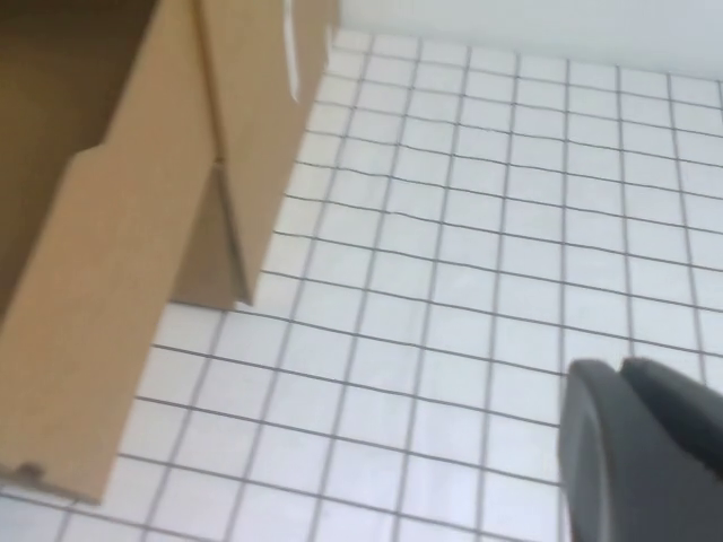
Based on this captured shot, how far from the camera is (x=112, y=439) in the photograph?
30.1cm

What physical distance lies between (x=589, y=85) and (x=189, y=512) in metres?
0.512

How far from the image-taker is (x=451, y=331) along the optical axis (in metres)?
0.486

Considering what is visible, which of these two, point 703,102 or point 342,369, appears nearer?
point 342,369

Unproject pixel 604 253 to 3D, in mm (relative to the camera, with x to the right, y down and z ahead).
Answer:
(195, -20, 530)

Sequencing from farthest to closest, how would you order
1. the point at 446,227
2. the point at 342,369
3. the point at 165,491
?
1. the point at 446,227
2. the point at 342,369
3. the point at 165,491

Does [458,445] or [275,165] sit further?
[275,165]

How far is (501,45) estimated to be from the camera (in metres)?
0.673

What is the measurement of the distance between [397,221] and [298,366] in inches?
5.91

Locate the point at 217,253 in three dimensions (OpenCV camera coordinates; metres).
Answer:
(-0.087, -0.016, 0.442)

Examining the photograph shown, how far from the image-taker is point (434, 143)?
59.8 centimetres

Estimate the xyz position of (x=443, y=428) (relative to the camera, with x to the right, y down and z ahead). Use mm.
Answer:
(59, 97, 442)

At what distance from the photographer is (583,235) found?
1.773ft

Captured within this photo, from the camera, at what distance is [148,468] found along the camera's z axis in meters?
0.425

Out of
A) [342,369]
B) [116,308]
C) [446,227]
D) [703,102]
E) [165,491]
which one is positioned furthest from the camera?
[703,102]

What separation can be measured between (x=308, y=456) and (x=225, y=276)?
5.16 inches

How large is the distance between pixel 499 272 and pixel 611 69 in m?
0.279

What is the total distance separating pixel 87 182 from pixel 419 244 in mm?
329

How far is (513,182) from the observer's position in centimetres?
57.2

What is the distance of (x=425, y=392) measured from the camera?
1.500 feet

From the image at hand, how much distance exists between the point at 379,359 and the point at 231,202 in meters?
0.151

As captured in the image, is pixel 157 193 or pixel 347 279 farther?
pixel 347 279

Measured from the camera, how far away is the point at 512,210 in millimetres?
554
